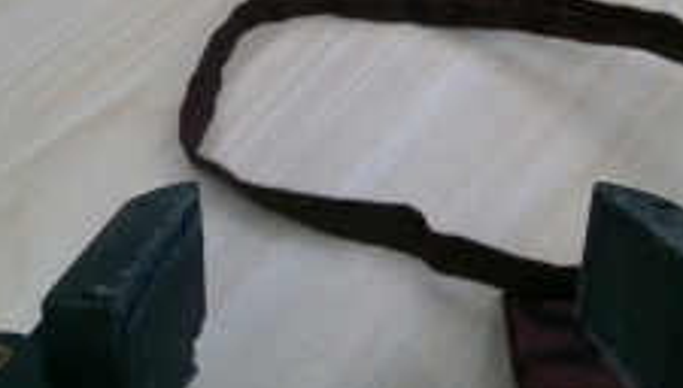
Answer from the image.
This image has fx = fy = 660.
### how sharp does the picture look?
a bit soft and blurry

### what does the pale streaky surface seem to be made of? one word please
wood

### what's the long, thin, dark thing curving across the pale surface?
a fabric strap

### Does the point at x=326, y=271 lie farther from the camera than the point at x=16, y=89?
no

